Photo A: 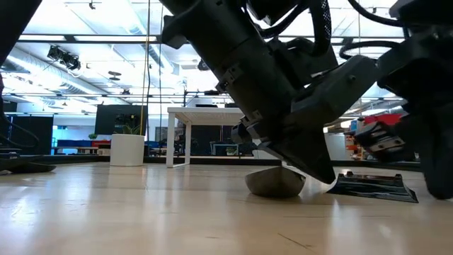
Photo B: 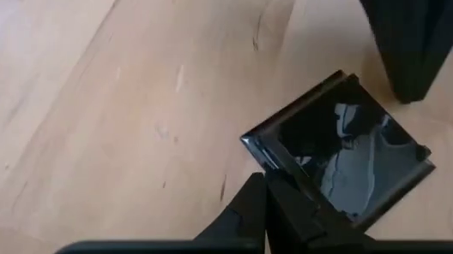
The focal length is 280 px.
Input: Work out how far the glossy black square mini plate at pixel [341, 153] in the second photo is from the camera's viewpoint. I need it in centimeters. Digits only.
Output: 11.3
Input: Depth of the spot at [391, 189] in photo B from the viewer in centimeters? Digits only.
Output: 10.7
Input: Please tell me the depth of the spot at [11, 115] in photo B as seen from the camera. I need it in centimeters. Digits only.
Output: 12.9
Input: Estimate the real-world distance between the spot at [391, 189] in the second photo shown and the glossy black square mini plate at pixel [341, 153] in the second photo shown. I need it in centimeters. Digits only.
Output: 2.4
